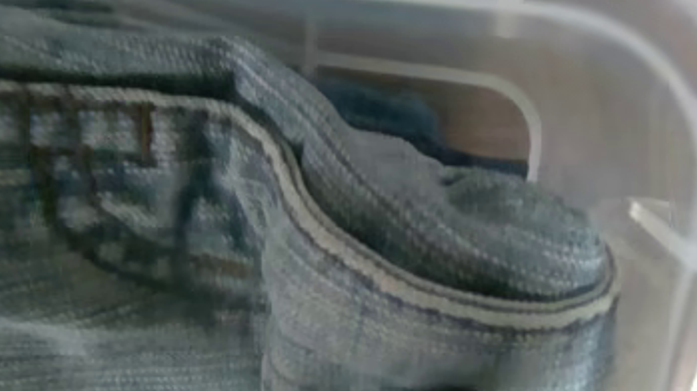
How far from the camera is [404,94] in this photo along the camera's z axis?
0.194 meters

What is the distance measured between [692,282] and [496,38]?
0.322ft

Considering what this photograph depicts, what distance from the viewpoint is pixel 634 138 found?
0.190 meters

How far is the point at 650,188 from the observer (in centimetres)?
19.2

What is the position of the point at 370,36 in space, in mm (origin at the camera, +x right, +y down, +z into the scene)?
(7, -48, 199)

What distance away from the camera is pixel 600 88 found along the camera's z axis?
0.623 feet

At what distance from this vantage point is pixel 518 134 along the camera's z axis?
0.196 m

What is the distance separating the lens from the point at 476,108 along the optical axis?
196 mm

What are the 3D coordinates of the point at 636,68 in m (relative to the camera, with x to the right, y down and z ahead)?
(0.086, -0.038, 0.187)

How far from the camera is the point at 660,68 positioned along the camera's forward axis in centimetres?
18.5

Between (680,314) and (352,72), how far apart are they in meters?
0.129

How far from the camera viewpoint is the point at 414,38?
19.6 cm

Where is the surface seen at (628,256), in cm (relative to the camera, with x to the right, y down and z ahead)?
(8.8, 1.9, 19.7)

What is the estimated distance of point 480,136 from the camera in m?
0.196
